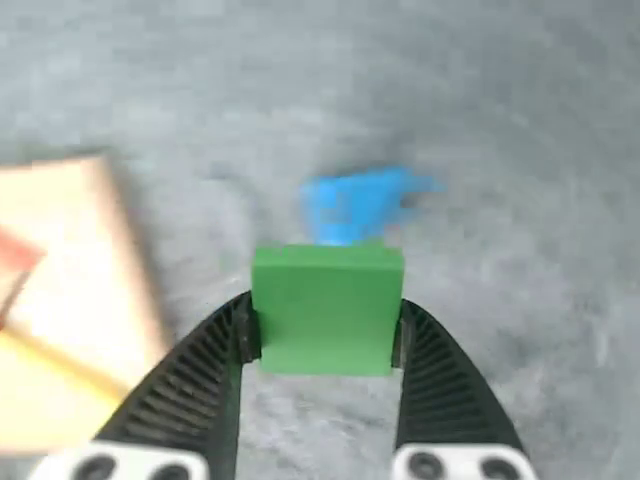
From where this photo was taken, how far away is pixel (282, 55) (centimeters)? 14.5
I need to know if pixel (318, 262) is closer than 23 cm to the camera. yep
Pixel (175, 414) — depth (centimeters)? 8.4
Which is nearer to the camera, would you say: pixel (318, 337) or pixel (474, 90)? pixel (318, 337)
